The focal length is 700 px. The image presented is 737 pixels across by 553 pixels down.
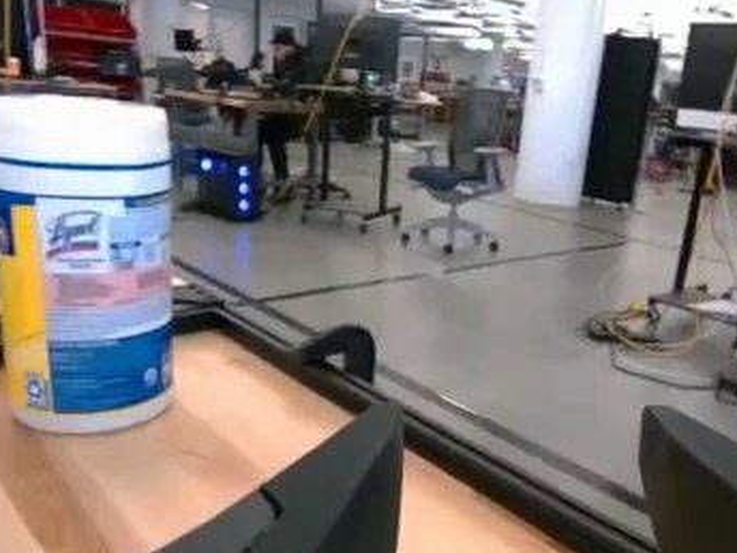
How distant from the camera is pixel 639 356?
307.8 cm

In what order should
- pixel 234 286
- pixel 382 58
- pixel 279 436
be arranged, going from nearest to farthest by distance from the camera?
pixel 279 436
pixel 234 286
pixel 382 58

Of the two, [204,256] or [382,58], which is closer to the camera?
[204,256]

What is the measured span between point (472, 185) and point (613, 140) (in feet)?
7.387

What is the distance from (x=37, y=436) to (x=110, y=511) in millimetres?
111

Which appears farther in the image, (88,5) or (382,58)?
(88,5)

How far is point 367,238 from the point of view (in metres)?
4.878

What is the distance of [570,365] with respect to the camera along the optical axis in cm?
296.2

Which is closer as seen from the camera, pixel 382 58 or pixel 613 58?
pixel 382 58

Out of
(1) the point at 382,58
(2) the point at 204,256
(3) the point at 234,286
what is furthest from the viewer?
(1) the point at 382,58

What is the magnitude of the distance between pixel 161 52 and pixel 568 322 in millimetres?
4357

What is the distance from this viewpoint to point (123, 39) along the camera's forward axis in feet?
19.706

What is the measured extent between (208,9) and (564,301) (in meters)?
4.016

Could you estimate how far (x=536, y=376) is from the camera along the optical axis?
9.244 feet

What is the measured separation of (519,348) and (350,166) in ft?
11.916

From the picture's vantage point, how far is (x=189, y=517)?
15.94 inches

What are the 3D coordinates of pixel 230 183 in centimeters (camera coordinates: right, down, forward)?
(-95.1, -64.9, 512.1)

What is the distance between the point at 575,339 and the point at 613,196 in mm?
3463

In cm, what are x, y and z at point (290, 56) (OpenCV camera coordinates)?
(-55.9, -163.0, 540.1)

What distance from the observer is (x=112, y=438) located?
48.7 centimetres

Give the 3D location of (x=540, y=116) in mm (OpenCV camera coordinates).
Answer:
(1556, -1426, 6181)

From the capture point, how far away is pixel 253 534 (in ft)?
0.217

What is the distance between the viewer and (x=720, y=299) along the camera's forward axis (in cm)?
351.3
